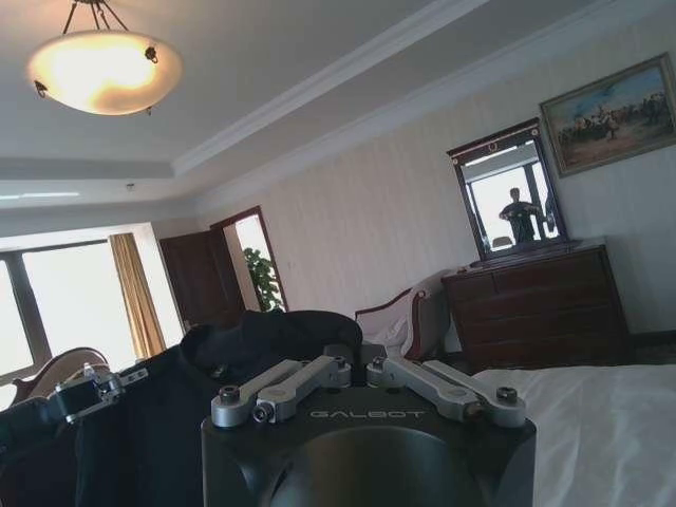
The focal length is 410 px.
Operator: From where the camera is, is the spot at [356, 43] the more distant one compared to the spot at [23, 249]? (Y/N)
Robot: N
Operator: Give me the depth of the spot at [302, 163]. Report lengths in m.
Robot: 4.42
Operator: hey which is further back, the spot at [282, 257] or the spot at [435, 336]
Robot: spot at [282, 257]
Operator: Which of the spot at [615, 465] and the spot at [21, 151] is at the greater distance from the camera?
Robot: spot at [21, 151]
